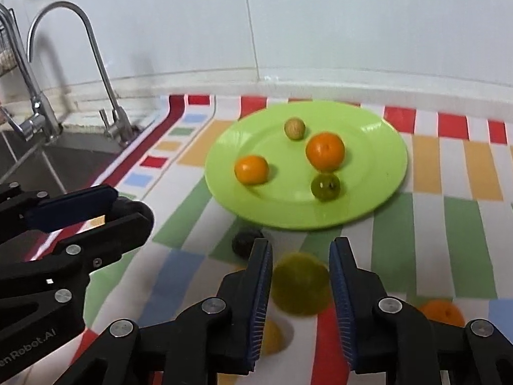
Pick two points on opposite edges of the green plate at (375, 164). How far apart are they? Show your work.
Physical size ≈ 21.5 cm
Opposite edges: (205, 165), (406, 165)
Size in pixels = 406 - 205 = 201 px
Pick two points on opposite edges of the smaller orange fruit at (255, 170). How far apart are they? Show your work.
Physical size ≈ 3.5 cm
Opposite edges: (234, 170), (268, 170)
Size in pixels = 268 - 234 = 34 px
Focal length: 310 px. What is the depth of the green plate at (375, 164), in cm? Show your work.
Depth = focal length × physical size / size in pixels = 310 × 21.5 / 201 = 33.2 cm
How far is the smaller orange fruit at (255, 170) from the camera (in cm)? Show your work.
Depth = focal length × physical size / size in pixels = 310 × 3.5 / 34 = 31.9 cm
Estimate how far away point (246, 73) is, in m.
0.445
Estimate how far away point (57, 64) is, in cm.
52.3
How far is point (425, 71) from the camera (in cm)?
37.7
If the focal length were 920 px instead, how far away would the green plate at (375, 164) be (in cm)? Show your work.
Depth = focal length × physical size / size in pixels = 920 × 21.5 / 201 = 98.4 cm
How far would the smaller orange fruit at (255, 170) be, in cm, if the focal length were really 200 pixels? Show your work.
Depth = focal length × physical size / size in pixels = 200 × 3.5 / 34 = 20.6 cm
